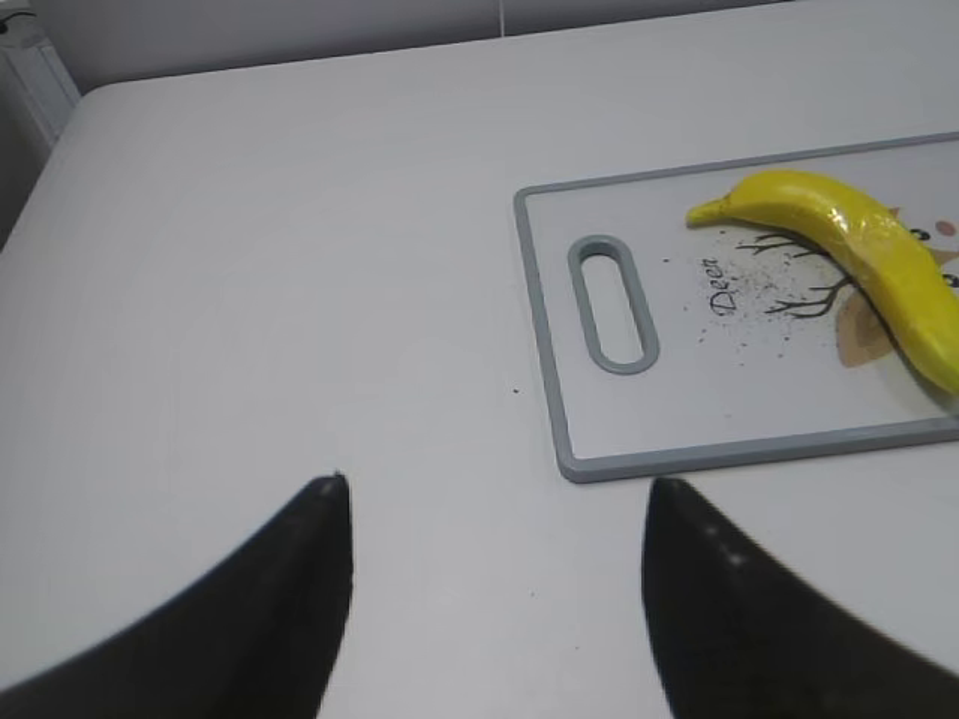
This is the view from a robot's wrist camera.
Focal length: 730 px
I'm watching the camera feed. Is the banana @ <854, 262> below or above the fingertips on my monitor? above
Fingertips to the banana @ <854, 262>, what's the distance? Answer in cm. 37.3
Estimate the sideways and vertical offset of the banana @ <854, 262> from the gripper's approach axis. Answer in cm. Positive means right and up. [20.6, -3.5]
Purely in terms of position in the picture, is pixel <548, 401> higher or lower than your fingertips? higher
